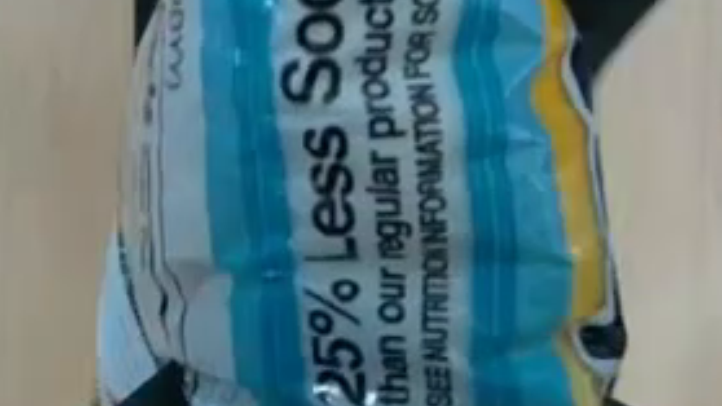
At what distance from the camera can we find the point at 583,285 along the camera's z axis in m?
0.070

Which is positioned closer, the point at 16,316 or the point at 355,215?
the point at 355,215

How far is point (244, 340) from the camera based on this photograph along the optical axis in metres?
0.072

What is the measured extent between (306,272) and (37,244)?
196mm

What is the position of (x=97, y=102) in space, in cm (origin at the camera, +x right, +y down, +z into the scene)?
(-8.3, -3.2, 25.6)

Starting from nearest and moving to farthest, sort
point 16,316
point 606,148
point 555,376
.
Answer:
point 555,376 → point 16,316 → point 606,148

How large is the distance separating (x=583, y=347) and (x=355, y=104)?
0.027m

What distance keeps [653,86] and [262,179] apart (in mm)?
297

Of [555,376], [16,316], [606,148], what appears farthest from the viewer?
[606,148]

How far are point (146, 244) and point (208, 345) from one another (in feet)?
0.043

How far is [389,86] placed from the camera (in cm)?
6.9

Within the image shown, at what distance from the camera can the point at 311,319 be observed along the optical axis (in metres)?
0.070

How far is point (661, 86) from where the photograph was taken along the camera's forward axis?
0.341m

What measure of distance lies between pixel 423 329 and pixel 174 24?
0.115ft

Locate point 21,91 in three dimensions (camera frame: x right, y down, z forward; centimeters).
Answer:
(-10.4, -3.4, 24.7)

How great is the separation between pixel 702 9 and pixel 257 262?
1.080 ft

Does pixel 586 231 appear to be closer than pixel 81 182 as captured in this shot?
Yes

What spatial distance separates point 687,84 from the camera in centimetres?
34.6

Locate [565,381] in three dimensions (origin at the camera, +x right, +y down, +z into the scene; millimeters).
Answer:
(16, 14, 68)

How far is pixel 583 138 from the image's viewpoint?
0.238ft

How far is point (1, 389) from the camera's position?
0.233 metres

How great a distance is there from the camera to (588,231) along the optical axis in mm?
71
